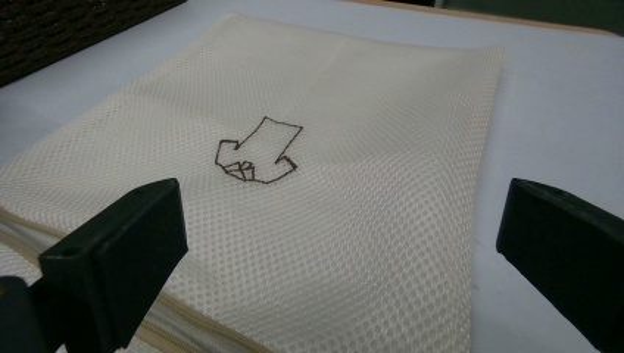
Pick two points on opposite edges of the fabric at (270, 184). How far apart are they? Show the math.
True size ≈ 30.7 cm
Endpoints: (23, 155), (473, 208)
Apparent size = √((473 − 23)² + (208 − 155)²) = 453 px
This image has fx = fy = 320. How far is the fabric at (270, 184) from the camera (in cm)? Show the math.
Distance from the camera = focal length × true size ÷ apparent size = 320 × 30.7 ÷ 453 = 21.7 cm
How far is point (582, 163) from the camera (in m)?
0.210
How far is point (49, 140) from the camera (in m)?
0.237
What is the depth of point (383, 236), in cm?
17.7
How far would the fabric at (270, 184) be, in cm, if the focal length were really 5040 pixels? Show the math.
Distance from the camera = focal length × true size ÷ apparent size = 5040 × 30.7 ÷ 453 = 341.6 cm
